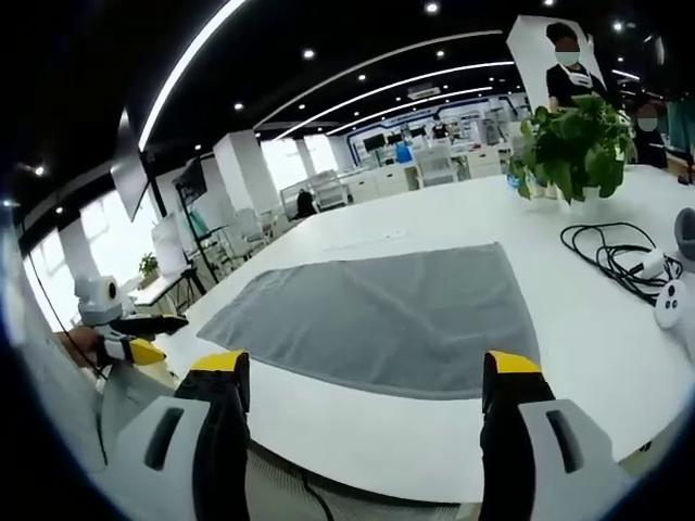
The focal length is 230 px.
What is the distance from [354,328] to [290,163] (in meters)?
6.10

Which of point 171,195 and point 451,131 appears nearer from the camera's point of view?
point 171,195

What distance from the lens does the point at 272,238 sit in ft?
12.92

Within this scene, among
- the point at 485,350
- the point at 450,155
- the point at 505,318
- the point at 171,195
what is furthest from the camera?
the point at 171,195

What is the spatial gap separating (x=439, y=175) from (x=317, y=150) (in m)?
4.16

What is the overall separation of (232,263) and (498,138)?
4453mm

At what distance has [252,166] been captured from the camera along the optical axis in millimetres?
4322

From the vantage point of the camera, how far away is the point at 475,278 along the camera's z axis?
0.36 m

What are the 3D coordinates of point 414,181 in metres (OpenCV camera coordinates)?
(0.727, -0.942, 2.867)

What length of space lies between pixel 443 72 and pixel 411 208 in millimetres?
5307

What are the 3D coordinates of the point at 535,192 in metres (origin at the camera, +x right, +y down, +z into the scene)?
(0.563, -0.194, 0.555)

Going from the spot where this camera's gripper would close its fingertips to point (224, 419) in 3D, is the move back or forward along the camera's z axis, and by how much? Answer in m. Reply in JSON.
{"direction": "back", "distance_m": 0.076}

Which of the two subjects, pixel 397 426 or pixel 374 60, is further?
pixel 374 60

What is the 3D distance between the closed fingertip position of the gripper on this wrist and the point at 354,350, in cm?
20.2

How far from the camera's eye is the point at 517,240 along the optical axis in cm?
40.9

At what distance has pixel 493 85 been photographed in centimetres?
438.6

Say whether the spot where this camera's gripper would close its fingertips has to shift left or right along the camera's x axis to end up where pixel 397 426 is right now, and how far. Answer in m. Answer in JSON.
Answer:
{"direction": "right", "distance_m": 0.029}

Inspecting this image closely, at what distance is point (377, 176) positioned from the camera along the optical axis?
9.430 ft

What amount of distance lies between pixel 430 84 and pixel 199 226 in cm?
628.4

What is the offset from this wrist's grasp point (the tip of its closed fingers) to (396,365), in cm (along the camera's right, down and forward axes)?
(3.6, 8.5, 13.4)

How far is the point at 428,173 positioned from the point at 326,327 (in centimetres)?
266.5

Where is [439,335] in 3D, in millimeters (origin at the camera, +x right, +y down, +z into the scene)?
(107, 110, 280)

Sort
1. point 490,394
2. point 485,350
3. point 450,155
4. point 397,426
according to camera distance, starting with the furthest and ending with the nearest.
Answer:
point 450,155 > point 485,350 > point 397,426 > point 490,394

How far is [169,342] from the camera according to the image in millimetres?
483

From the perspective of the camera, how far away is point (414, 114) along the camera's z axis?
5473 mm

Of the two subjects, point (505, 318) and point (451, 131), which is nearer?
point (505, 318)

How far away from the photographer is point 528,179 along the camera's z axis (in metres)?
0.48
